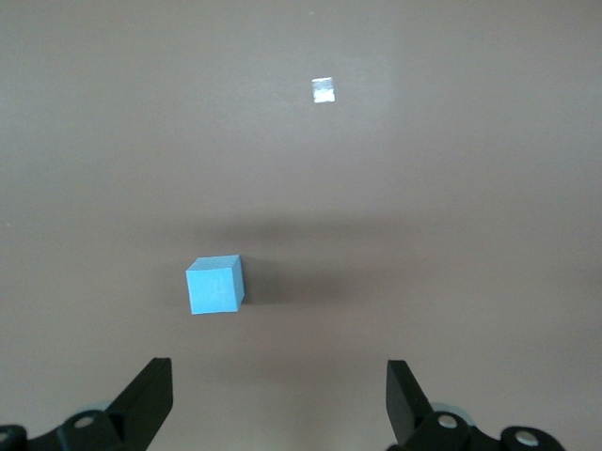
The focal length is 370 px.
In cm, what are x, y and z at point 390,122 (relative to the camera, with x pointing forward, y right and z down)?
(48.1, 11.5, -14.2)

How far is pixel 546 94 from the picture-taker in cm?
47.2

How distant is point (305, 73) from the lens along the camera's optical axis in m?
0.466

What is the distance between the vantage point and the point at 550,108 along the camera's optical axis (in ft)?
1.561

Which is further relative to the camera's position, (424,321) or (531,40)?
(424,321)

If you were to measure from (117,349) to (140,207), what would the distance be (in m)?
0.235

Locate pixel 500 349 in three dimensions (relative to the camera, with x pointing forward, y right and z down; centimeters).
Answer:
(56.3, 30.7, 18.8)

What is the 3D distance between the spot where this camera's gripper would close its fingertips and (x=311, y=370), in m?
0.440

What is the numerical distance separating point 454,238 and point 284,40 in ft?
1.156

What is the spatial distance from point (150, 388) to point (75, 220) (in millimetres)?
478

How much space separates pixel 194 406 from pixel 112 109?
0.468 m

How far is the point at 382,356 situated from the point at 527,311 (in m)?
0.229

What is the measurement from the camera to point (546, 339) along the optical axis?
559mm

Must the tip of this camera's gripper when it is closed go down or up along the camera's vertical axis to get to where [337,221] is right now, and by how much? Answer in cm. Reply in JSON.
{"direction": "up", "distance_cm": 7.4}

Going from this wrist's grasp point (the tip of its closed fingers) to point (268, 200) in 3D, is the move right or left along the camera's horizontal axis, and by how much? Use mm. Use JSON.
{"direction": "left", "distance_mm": 39}

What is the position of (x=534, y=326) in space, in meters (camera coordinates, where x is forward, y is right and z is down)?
(0.553, 0.353, 0.149)

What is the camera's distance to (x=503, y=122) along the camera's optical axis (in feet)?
1.576

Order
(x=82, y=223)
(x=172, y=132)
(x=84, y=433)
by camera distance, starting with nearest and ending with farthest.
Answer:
(x=84, y=433) → (x=172, y=132) → (x=82, y=223)

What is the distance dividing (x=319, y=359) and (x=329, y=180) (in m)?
0.279

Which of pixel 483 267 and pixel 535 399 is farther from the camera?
pixel 535 399

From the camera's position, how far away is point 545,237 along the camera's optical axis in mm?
519

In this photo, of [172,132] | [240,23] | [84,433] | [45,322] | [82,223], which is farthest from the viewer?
[45,322]

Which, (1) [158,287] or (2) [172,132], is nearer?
(2) [172,132]

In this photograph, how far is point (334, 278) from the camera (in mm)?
536

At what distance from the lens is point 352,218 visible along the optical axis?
51.3 centimetres

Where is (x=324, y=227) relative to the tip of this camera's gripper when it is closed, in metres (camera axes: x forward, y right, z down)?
(0.353, 0.039, -0.065)

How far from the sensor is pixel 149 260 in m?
0.530
